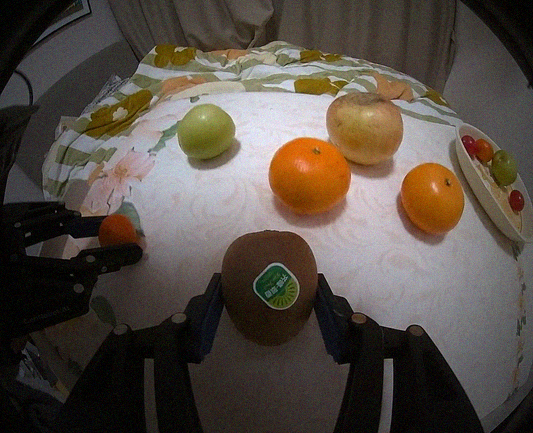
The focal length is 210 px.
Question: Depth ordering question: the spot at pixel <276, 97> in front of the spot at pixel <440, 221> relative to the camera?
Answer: Nope

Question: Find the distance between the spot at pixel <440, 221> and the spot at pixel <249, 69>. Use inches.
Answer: ~33.5 in

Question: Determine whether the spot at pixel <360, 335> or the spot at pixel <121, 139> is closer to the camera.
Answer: The spot at pixel <360, 335>

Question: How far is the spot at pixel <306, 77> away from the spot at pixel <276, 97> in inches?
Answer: ~21.6 in

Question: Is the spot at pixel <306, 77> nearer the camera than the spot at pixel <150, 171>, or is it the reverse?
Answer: The spot at pixel <150, 171>

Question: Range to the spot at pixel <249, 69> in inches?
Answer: ~25.2 in

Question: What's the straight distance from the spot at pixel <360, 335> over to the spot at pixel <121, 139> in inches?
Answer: ~32.8 in

